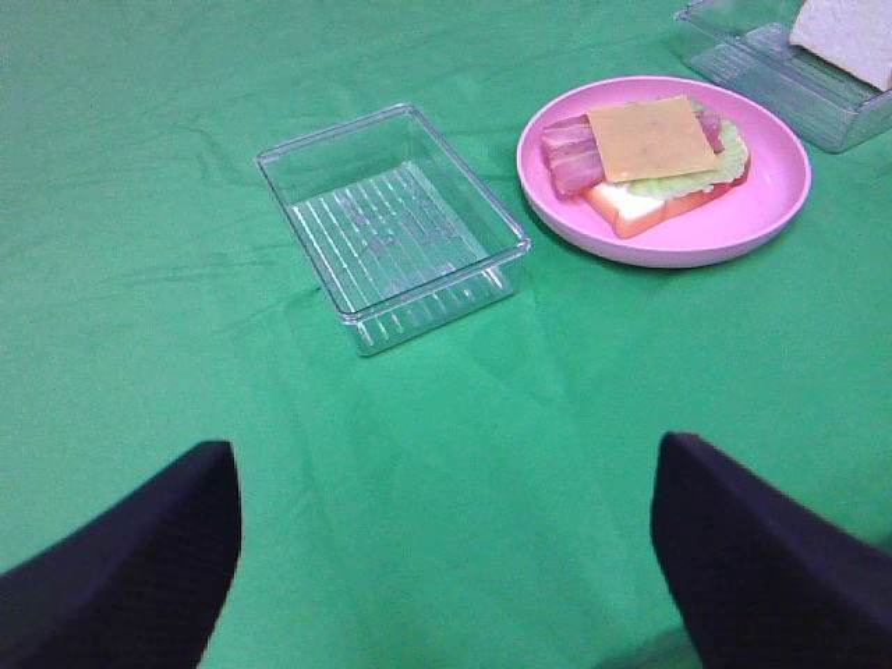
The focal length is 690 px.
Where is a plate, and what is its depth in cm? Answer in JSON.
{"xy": [739, 222], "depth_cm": 50.2}
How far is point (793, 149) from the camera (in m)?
0.517
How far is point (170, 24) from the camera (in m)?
0.764
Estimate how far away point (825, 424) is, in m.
0.397
